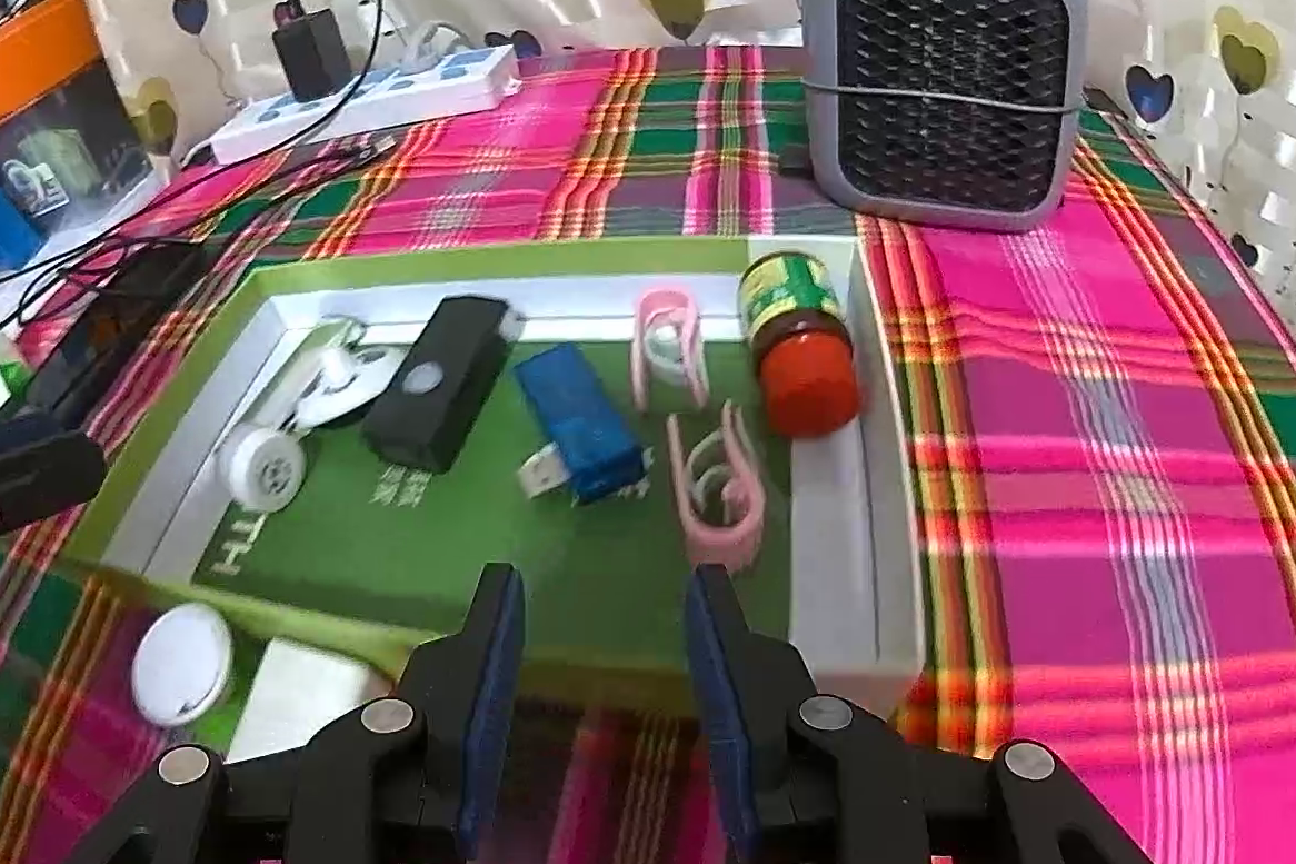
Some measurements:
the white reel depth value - 19.8 centimeters
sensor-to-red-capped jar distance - 18.8 centimeters
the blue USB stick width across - 2.3 centimeters
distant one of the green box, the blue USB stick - The green box
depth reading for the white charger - 14.6 centimeters
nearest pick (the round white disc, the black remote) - The round white disc
